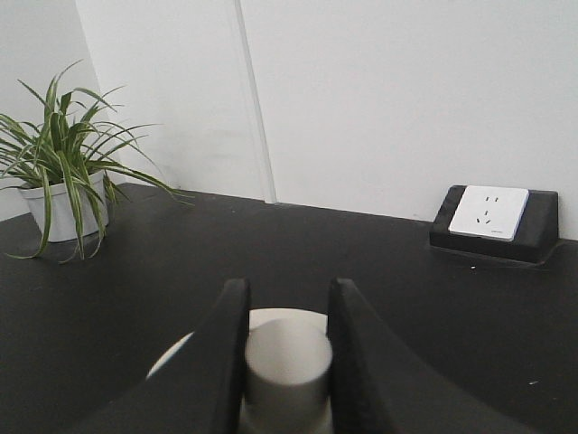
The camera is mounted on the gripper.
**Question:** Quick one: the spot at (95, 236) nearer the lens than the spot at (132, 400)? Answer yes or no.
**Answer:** no

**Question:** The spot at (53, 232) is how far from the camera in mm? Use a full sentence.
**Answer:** From the lens, the spot at (53, 232) is about 985 mm away.

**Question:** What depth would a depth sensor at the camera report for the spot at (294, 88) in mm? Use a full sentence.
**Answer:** The spot at (294, 88) has a depth from the camera of 876 mm.

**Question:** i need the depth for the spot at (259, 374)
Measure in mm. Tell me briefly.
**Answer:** The camera depth at the spot at (259, 374) is 93 mm.

